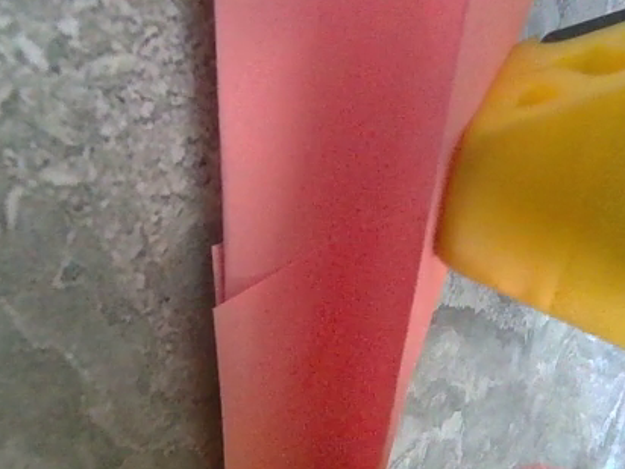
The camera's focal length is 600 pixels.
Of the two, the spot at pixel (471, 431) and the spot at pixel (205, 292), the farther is the spot at pixel (471, 431).
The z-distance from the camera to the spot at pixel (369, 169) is 7cm.
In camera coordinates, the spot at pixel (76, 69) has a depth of 6cm.
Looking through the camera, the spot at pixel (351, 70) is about 7cm away.
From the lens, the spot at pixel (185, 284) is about 7cm away.
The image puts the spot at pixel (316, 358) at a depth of 8cm.
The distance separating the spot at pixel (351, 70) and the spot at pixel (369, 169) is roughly 1cm.
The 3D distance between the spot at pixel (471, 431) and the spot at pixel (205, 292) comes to 10cm.
